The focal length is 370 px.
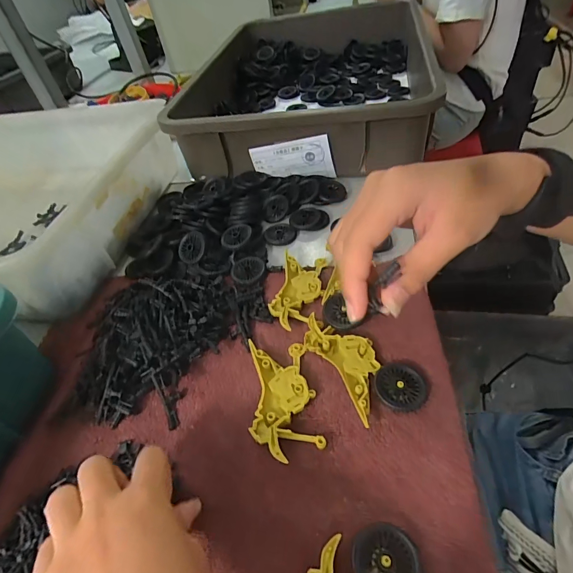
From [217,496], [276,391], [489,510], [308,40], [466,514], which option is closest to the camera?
[466,514]

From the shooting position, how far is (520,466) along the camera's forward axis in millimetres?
361

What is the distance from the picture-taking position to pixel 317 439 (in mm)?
265

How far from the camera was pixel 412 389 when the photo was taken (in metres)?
0.280

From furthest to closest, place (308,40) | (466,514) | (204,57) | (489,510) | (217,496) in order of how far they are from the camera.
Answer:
(204,57), (308,40), (489,510), (217,496), (466,514)

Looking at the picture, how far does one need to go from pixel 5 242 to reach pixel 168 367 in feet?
1.211

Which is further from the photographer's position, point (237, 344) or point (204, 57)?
point (204, 57)

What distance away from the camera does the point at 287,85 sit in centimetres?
74.7

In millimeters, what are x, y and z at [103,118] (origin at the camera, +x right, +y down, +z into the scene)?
(-288, -264, 586)

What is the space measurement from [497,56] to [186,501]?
3.937 feet

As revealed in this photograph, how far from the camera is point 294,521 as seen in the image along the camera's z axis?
0.237 metres

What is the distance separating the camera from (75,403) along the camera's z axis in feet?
1.029

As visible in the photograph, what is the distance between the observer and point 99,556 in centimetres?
16.8

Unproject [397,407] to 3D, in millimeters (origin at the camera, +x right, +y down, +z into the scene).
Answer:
(80, 87, 271)

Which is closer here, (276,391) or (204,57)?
(276,391)

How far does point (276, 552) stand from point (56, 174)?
0.676 meters

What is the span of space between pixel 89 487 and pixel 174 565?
6.6 centimetres

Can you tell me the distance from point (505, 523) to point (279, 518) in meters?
0.218

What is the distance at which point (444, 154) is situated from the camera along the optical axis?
1.208 meters

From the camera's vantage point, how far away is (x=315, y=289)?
363 millimetres

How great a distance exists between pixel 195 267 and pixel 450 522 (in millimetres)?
317

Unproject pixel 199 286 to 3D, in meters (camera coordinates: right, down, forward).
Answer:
(-0.089, 0.000, 0.382)

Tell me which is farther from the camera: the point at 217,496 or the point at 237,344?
the point at 237,344
